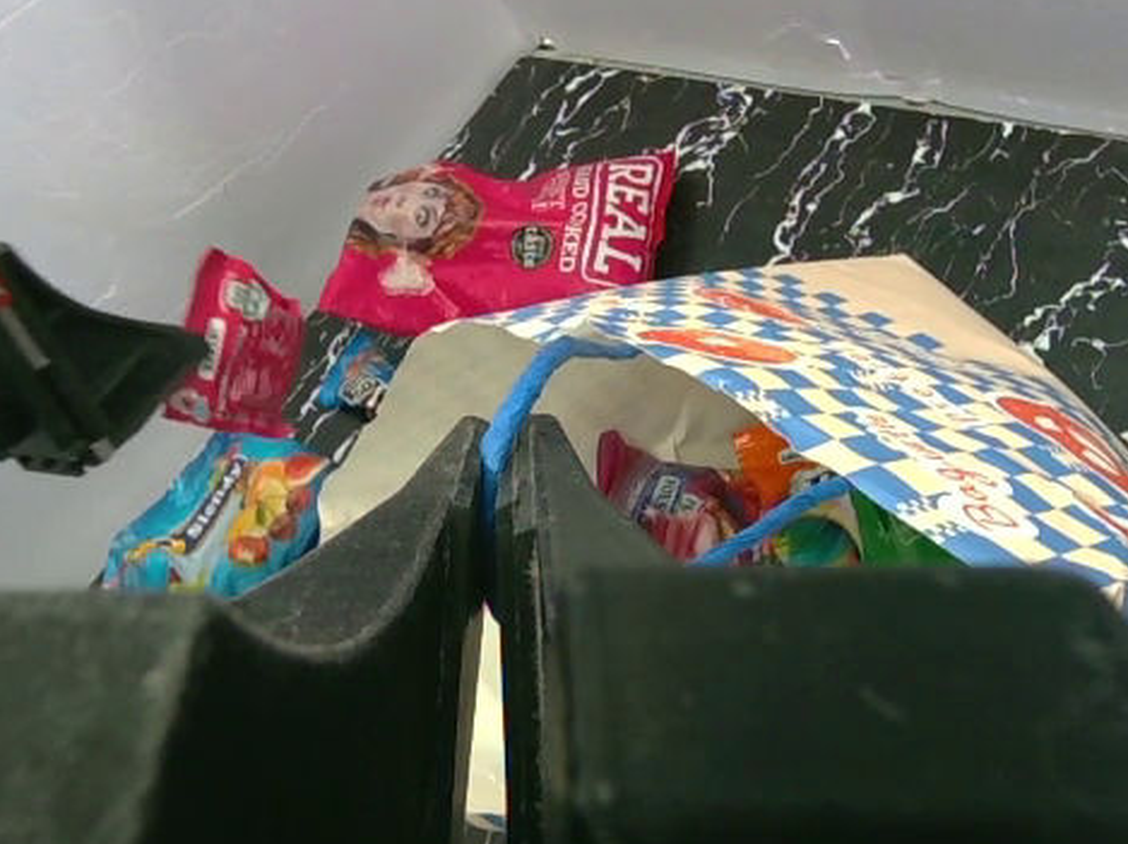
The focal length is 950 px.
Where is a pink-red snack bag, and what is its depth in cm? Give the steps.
Pixel: (446, 244)
Endpoints: (342, 253), (659, 236)
Span in the image = sqrt((659 - 342)^2 + (253 - 236)^2) = 317 px
True span ≈ 22.5 cm
Distance = focal length * true span / span in the image = 950 * 22.5 / 317 = 67.4 cm
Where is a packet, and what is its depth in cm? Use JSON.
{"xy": [239, 515], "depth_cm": 66.2}
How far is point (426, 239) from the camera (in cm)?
67.7
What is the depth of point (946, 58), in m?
0.649
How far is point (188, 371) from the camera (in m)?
0.455
